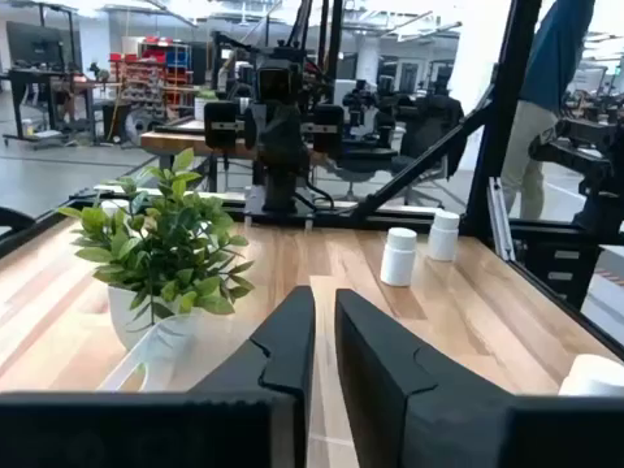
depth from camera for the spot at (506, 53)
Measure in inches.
approximately 27.0 in
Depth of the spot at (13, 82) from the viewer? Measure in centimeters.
approximately 409.4 cm
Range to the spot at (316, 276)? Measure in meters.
approximately 0.568 m
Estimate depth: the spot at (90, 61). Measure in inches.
approximately 163.4 in
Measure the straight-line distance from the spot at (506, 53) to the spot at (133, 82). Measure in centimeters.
approximately 402.4 cm
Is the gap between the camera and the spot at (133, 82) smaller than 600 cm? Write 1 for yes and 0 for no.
1
